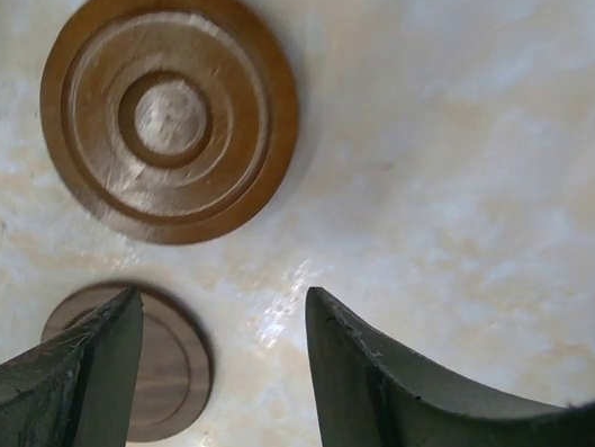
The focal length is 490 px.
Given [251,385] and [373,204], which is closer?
[373,204]

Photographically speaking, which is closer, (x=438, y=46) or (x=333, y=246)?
(x=438, y=46)

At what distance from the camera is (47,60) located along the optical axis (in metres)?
0.19

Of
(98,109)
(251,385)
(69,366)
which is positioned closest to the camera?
(69,366)

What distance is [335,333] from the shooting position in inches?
4.29

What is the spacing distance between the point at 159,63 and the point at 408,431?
0.17 meters

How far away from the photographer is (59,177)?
21.4cm

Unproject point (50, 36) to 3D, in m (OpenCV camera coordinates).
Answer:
(-0.106, -0.080, 0.198)

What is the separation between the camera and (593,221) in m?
0.22

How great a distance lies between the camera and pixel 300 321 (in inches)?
9.10

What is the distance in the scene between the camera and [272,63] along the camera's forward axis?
192 millimetres

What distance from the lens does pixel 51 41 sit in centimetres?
19.8

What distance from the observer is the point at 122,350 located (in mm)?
113

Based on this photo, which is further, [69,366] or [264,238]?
[264,238]

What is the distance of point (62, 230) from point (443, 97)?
0.18 meters

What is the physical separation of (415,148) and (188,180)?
96 mm

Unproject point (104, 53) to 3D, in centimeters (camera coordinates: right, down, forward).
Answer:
(-7.9, -7.0, 19.1)

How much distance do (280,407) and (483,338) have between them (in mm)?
101

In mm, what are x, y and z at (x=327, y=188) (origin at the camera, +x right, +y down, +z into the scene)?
(12, -15, 214)

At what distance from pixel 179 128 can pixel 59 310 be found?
0.364 feet

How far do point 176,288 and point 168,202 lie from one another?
0.04m

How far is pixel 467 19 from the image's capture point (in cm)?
19.7

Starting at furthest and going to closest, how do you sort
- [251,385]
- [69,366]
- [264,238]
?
[251,385] > [264,238] > [69,366]
